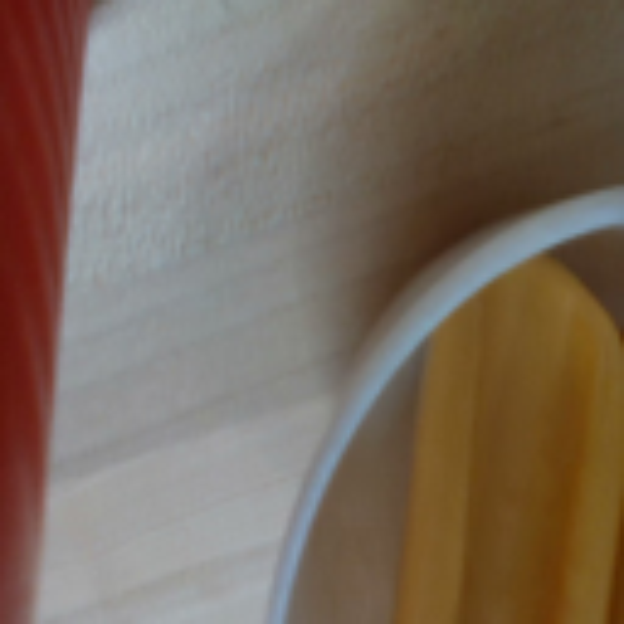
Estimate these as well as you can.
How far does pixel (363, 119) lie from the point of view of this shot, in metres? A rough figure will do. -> 0.10 metres, roughly.
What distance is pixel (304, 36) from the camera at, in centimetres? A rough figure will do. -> It's roughly 10 centimetres from the lens.
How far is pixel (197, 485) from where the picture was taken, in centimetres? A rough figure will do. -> The depth is 15 centimetres.
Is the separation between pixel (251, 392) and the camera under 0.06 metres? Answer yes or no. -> No.
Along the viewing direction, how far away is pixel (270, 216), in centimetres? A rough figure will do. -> Its depth is about 11 centimetres.
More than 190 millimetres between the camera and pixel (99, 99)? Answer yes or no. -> No.
